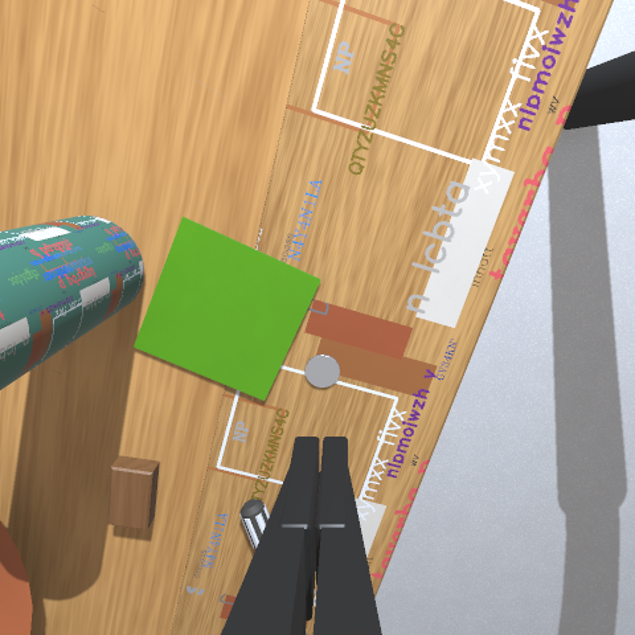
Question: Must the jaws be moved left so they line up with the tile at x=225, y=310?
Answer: Yes

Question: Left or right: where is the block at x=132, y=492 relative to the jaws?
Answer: Left, that's it.

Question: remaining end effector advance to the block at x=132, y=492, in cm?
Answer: Roughly 15.8 cm ahead of the tips.

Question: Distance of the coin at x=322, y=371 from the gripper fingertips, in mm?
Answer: Looks like 180 mm.

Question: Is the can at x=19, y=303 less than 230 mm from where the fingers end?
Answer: Yes

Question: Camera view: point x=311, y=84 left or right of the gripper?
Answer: For point x=311, y=84, it's left.

